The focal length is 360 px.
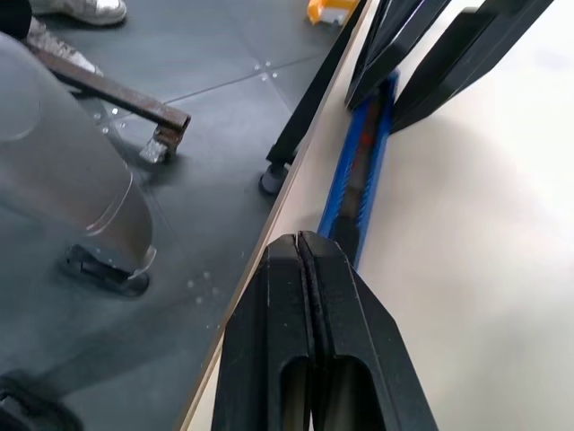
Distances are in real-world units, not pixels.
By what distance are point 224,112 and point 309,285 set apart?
86.7cm

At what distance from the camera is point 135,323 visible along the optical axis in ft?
2.295

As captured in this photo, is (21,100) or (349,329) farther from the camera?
(21,100)

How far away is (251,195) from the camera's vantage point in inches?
33.53

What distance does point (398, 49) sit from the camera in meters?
0.113

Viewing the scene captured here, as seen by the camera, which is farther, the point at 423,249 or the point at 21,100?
the point at 21,100

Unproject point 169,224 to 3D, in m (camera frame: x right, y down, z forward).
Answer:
(-0.243, 0.019, 0.780)

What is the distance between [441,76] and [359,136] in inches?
1.28

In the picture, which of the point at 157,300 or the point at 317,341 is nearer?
the point at 317,341

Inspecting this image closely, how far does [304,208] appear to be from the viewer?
129mm

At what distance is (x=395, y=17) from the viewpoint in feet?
0.362

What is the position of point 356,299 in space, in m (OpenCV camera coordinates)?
(0.015, 0.016, 0.067)

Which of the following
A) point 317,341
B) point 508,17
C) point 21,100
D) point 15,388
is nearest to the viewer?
point 317,341

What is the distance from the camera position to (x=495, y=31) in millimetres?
108

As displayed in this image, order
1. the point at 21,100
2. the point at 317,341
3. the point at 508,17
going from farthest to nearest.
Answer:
the point at 21,100 > the point at 508,17 > the point at 317,341

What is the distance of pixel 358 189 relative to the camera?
12.2cm

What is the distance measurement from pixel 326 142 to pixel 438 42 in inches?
2.13

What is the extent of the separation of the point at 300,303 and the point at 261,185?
80.0 centimetres

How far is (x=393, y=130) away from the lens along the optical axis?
0.134 m

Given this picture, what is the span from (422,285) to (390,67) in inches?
3.05

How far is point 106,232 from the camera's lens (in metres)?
0.329

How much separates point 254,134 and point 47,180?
67.4 centimetres

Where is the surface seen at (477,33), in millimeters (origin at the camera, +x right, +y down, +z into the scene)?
(62, -56, 108)
